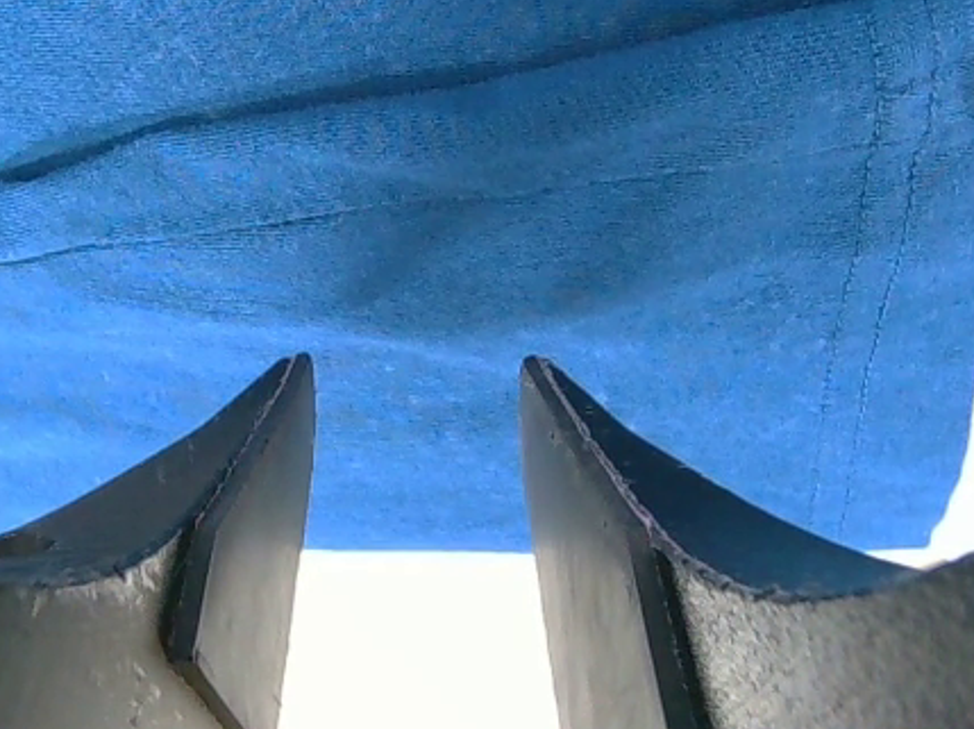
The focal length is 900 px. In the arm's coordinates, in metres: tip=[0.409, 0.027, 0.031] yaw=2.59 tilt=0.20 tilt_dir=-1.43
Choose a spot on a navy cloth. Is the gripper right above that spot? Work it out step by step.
Navy cloth: at (139, 55)
Going straight down, the gripper lands at: (425, 308)
Offset right in the picture ≈ -0.045 m
Offset up in the picture ≈ 0.045 m
Picture right, in the arm's axes = (cos(yaw), sin(yaw)) = (cos(2.59), sin(2.59)) = (-0.852, 0.524)
Picture up, in the arm's axes = (-sin(yaw), cos(yaw)) = (-0.524, -0.852)
Move = offset right × picture right + offset up × picture up = -0.045 × (-0.852, 0.524) + 0.045 × (-0.524, -0.852) = (0.015, -0.062) m
Target = tip + move = (0.409, 0.027) + (0.015, -0.062) = (0.424, -0.035) m
Distance to move = √(0.015² + (-0.062)²) = 0.064 m
Lined up (within 0.02 m)? 0.064 ≥ 0.02, so no
